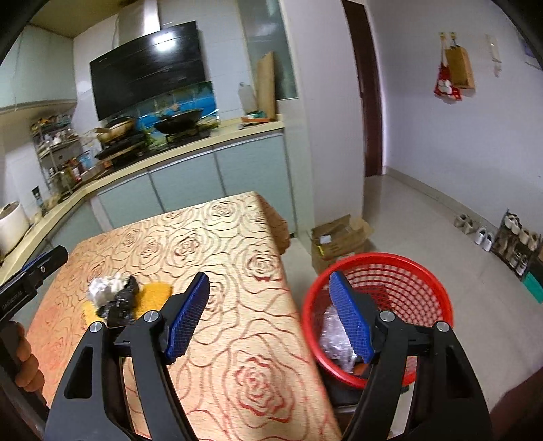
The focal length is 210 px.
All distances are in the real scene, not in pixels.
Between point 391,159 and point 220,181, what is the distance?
191.5 cm

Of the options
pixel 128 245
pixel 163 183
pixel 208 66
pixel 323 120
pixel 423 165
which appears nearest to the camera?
pixel 128 245

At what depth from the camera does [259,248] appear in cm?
35.0

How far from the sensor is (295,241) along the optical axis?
1.41 meters

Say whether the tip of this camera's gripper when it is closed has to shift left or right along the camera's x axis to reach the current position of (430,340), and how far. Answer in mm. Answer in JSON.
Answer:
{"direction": "right", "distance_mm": 66}

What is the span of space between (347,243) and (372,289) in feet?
2.33

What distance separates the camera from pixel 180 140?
1091 millimetres

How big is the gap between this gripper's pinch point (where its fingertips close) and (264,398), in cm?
13.6

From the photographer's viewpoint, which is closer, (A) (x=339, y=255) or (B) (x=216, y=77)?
(A) (x=339, y=255)

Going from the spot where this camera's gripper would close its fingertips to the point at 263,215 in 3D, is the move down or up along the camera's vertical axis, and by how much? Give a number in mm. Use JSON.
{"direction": "up", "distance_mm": 53}

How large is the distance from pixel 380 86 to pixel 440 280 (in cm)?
190.3

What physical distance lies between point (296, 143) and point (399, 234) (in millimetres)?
960

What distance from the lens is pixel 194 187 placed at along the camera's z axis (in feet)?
3.44

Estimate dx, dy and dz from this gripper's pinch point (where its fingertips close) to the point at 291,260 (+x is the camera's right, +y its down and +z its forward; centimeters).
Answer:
(13.2, 19.4, 114.4)

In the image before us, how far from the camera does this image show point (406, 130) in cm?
160.6

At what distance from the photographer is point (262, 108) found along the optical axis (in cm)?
110.0

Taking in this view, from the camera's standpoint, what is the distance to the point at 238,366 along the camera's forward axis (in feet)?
0.60

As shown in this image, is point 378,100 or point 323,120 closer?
point 323,120

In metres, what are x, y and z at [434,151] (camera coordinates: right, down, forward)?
(1.492, -0.652, 1.376)

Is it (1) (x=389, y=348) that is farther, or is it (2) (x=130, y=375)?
(2) (x=130, y=375)

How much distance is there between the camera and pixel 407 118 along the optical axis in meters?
1.52

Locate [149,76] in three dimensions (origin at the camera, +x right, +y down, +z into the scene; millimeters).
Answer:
(-819, -1000, 982)

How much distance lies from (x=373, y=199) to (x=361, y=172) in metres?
0.83

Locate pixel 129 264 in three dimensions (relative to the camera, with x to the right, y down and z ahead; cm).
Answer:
(-29.8, 8.8, 36.4)

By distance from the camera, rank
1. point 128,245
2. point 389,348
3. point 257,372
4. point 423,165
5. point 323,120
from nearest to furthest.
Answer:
point 389,348
point 257,372
point 128,245
point 323,120
point 423,165

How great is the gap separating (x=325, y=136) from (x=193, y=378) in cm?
93.2

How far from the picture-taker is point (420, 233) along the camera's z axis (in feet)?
4.00
